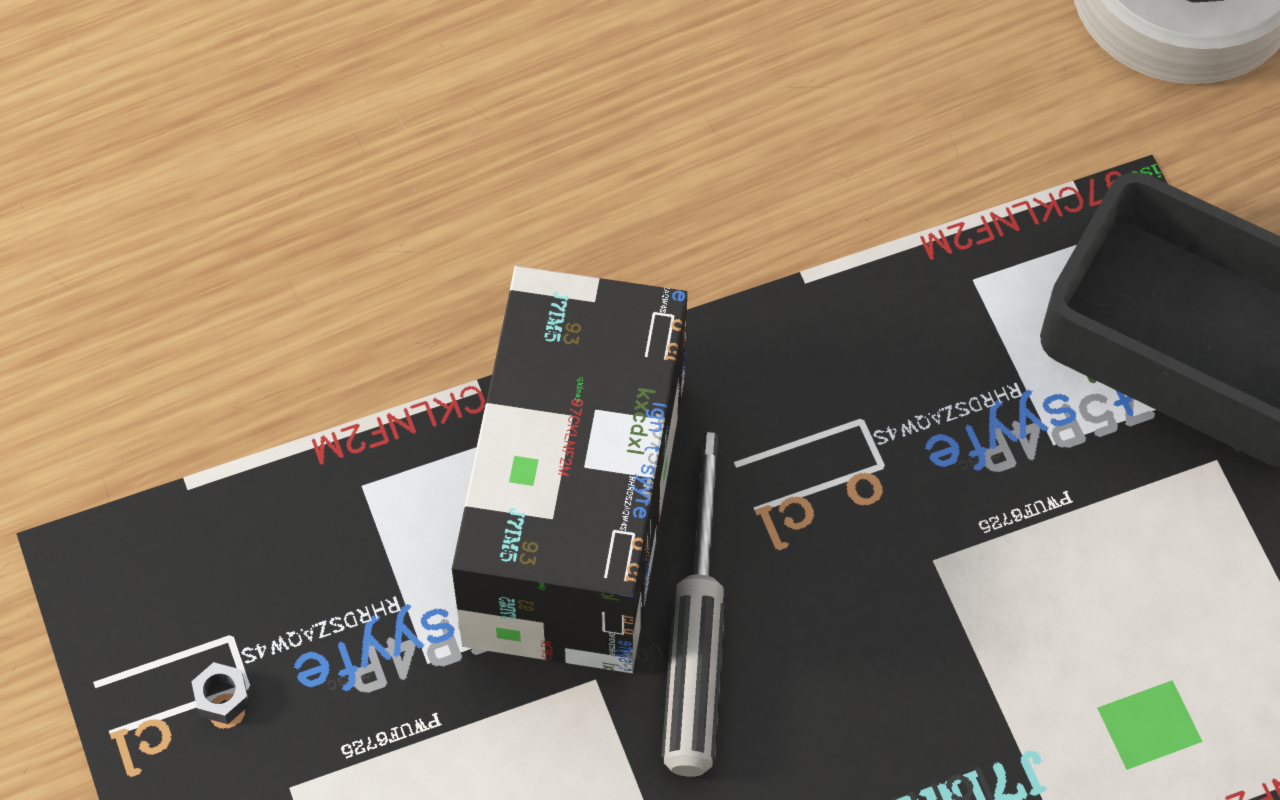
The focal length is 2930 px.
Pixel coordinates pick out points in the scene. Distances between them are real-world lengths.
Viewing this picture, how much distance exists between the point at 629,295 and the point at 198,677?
0.720ft

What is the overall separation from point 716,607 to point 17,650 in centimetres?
27.1

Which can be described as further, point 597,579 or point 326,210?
point 326,210

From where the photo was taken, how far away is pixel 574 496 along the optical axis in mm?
1077

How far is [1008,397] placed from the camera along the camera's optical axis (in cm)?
118.3

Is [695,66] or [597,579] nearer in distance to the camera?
[597,579]

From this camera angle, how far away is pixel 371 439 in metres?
1.17

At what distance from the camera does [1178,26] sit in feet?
4.01

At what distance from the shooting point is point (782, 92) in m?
1.25

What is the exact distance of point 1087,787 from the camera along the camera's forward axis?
3.642ft

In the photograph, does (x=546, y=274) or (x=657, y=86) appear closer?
(x=546, y=274)

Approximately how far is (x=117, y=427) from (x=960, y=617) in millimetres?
344

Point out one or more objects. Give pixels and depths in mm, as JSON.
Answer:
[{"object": "screwdriver", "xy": [696, 645], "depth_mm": 1115}]

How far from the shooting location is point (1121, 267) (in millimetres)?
1207

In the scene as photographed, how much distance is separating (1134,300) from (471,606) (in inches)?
12.17

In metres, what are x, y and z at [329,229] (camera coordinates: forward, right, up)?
(1.217, -0.129, 0.071)

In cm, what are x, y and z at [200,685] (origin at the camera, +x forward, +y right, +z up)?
(111.6, -16.7, -10.9)

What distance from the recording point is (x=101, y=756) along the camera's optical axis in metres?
1.11
